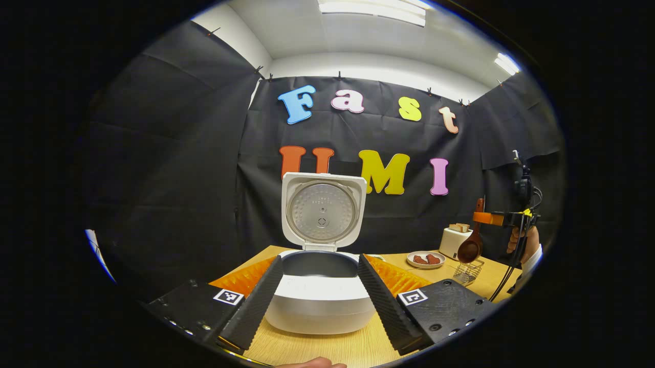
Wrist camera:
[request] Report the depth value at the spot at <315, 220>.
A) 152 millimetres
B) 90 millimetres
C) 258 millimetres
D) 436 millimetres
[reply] D
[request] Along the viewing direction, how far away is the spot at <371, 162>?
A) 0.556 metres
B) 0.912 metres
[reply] B
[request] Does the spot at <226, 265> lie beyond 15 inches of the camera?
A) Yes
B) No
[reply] A
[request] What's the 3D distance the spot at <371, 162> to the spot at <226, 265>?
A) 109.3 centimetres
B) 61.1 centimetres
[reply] A
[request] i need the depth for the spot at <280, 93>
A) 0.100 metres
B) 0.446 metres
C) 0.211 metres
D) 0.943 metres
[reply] D
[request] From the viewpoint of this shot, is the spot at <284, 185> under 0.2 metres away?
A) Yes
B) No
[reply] B
